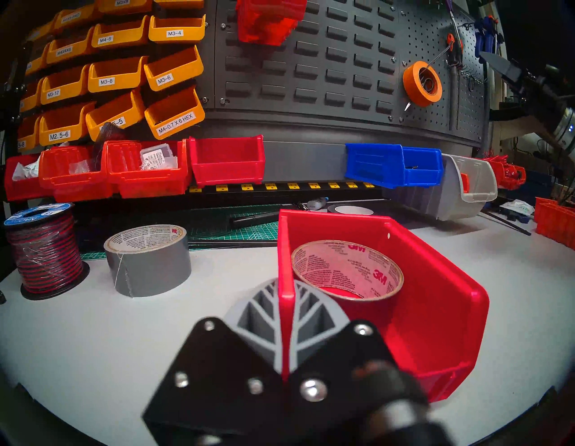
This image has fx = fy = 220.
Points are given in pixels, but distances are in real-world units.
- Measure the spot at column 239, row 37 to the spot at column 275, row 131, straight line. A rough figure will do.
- 20 centimetres
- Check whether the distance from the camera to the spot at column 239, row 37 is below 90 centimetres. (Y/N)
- Y
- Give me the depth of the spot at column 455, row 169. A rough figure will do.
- 35 centimetres
